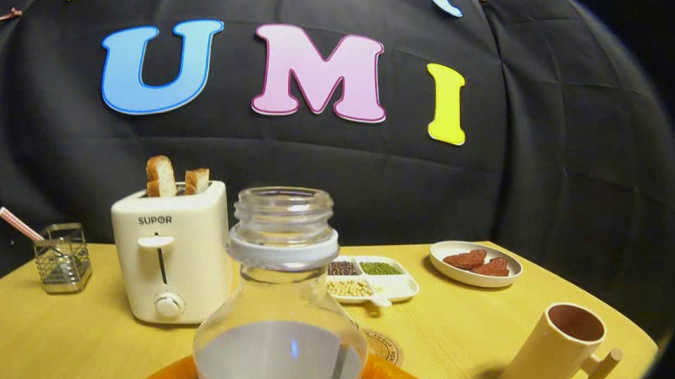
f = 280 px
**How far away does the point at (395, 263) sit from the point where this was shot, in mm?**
481 mm

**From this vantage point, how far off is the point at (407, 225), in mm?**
801 mm

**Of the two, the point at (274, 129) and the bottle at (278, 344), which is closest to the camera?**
The bottle at (278, 344)

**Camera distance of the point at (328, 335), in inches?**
3.1 in

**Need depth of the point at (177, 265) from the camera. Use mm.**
240 mm

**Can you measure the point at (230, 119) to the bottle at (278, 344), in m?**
0.610 m

